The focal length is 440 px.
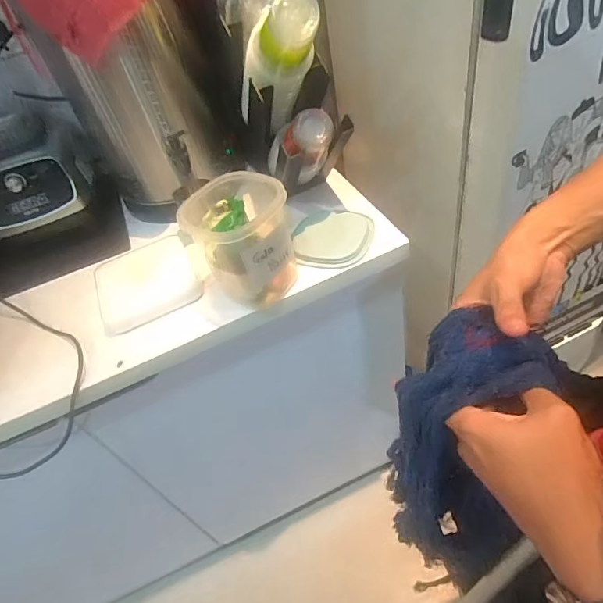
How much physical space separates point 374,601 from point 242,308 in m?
1.064

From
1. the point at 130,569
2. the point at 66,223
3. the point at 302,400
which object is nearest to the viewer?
the point at 66,223

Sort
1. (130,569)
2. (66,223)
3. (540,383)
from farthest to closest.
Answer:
(130,569)
(66,223)
(540,383)

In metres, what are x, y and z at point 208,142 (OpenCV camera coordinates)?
(-0.177, -0.305, 0.846)

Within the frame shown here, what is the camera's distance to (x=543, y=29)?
584 millimetres

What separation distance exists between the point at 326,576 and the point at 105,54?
1389 mm

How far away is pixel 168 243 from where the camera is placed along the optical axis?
805 mm

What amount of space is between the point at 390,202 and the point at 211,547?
106.9cm

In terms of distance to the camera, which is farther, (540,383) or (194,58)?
(194,58)

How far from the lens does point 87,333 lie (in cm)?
71.2

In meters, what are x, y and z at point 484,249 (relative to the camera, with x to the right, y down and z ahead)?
(0.347, -0.098, 0.837)

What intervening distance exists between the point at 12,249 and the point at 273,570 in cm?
111.9

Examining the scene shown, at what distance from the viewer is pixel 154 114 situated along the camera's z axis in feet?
2.374

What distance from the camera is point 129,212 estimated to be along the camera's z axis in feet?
3.014

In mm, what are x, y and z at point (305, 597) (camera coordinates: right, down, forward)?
(10, 859, 1280)

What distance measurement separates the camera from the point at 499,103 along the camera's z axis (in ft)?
2.122

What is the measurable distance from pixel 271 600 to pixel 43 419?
3.240 feet

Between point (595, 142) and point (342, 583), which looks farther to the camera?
point (342, 583)

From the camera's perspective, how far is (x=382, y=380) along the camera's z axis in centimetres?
106.3

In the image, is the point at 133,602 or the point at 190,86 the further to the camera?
the point at 133,602

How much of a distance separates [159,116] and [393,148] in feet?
1.587

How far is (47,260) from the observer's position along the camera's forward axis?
2.840 ft

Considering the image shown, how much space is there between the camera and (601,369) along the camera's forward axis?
1.527 metres
